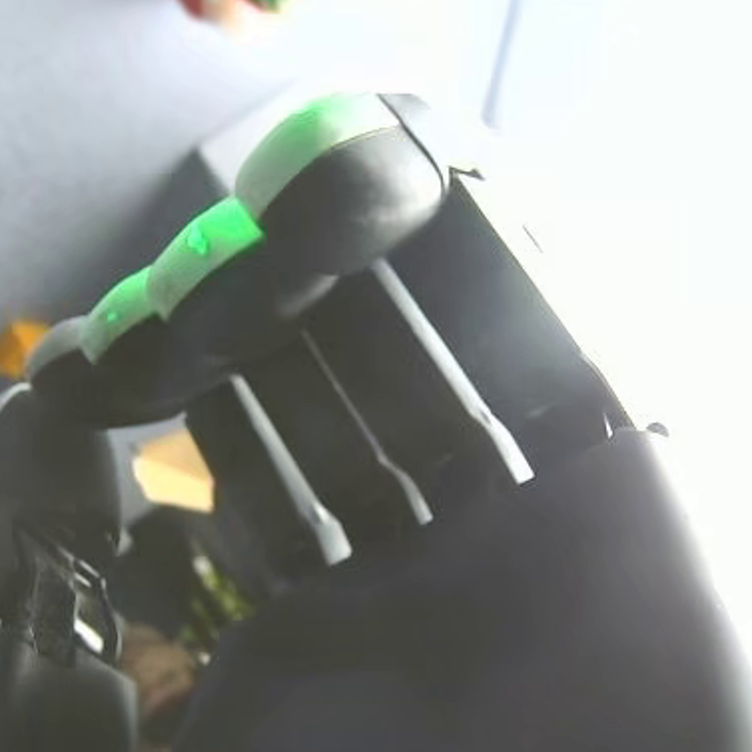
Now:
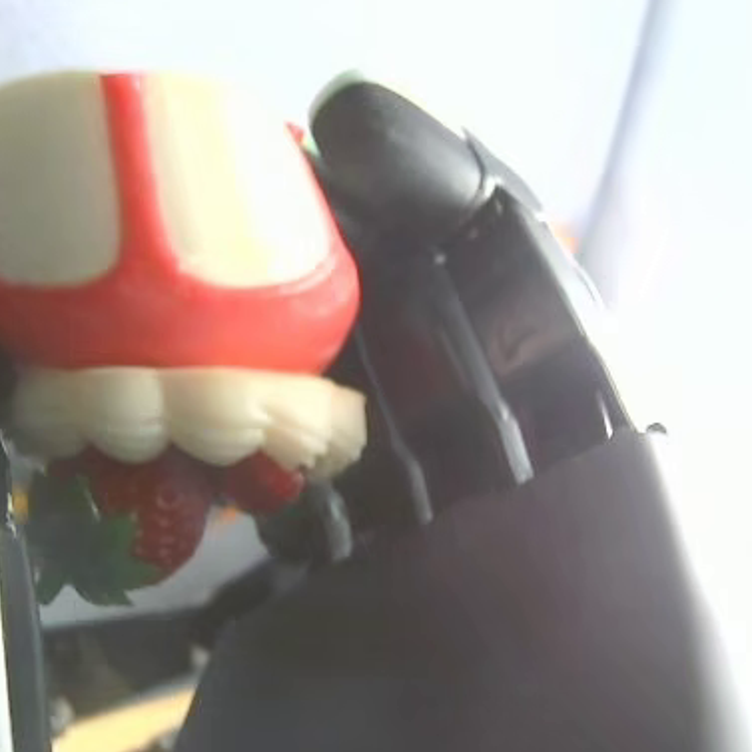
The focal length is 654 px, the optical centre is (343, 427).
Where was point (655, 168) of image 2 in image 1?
[521, 96]
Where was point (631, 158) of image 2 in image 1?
[504, 90]
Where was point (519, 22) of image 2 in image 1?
out of view
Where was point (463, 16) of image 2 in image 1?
out of view
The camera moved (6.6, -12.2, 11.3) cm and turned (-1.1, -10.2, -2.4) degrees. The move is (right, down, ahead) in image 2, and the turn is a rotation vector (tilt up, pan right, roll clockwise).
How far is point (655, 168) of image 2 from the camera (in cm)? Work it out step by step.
Same point in image 1: (521, 96)
Lens distortion: small
Without the rotation = (521, 96) rotated by (1.1, 10.2, 2.4) degrees = (672, 67)
Shift in y = 67 - 168 = -101 px
Pixels from centre = 67 - 427 = -360 px
Depth = (focal length * move down - pixels from centre * move ahead) / shift = (654 * (-12.2) - (-360) * 11.3) / (-101) = (-7978.8 - (-4068)) / (-101) = -3910.8 / (-101) = 38.7 cm
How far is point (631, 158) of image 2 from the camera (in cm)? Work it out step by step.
Same point in image 1: (504, 90)
Lens distortion: small
Without the rotation = (504, 90) rotated by (1.1, 10.2, 2.4) degrees = (653, 61)
Shift in y = 61 - 158 = -97 px
Pixels from centre = 61 - 427 = -366 px
Depth = (focal length * move down - pixels from centre * move ahead) / shift = (654 * (-12.2) - (-366) * 11.3) / (-97) = (-7978.8 - (-4135.8)) / (-97) = -3843 / (-97) = 39.6 cm
